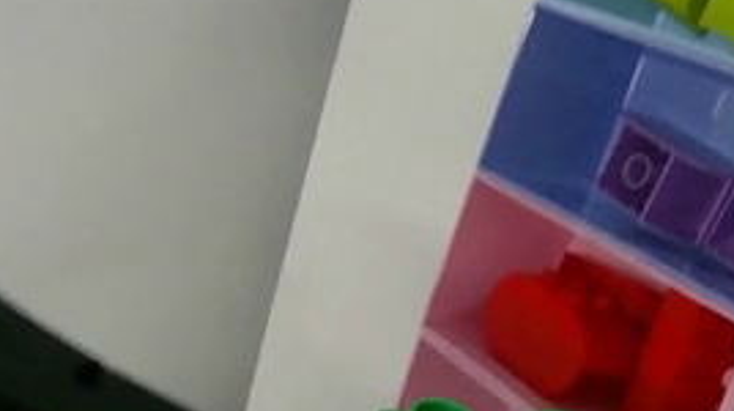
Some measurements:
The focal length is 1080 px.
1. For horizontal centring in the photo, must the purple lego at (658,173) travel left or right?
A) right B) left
B
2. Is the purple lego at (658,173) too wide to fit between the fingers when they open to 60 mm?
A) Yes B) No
B
